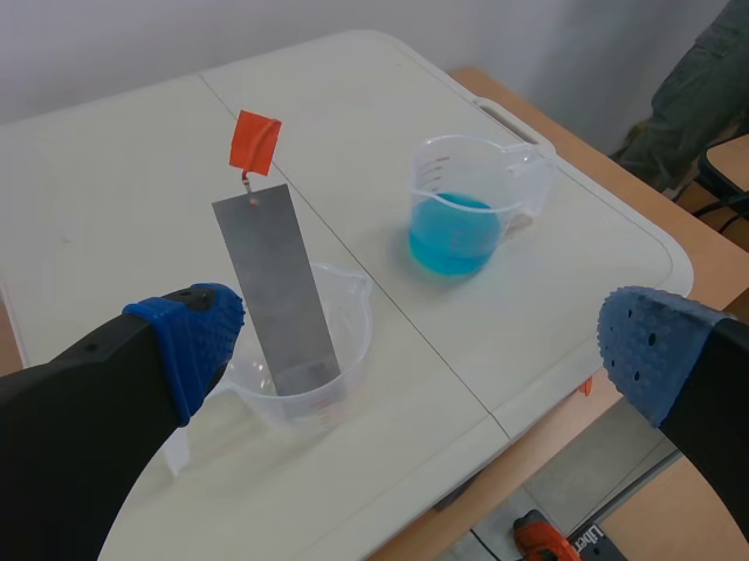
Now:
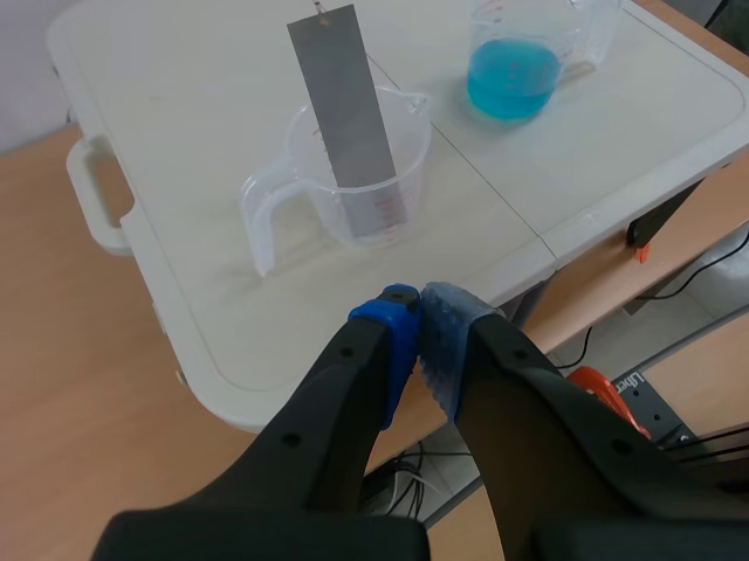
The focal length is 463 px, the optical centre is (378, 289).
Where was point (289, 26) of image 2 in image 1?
[215, 205]
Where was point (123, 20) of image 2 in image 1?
[39, 152]
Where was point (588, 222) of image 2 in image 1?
[539, 395]
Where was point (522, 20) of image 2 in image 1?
[461, 179]
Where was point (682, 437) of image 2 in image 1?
out of view
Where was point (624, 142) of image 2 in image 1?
[567, 301]
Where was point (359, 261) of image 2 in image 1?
[293, 449]
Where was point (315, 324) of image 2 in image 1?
[238, 538]
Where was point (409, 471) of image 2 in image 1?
out of view
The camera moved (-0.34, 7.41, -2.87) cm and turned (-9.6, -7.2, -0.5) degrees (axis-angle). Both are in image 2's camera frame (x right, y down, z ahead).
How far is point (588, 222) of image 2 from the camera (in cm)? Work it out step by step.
In image 1: (539, 395)
Lens distortion: small
Corrected for the turn = (539, 395) rotated by (9.6, 7.2, 0.5) degrees = (602, 321)
Shift in y = 321 - 222 = 99 px
Pixels from centre = 321 - 289 = 32 px
Depth = (focal length · move down - pixels from centre · move ahead) / shift = (463 · 7.41 - 32 · (-2.87)) / 99 = (3430.83 - (-91.84)) / 99 = 3522.67 / 99 = 35.6 cm
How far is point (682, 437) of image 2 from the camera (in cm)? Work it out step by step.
In image 1: out of view, so can't triangulate
Estimated depth ≈ 46.4 cm
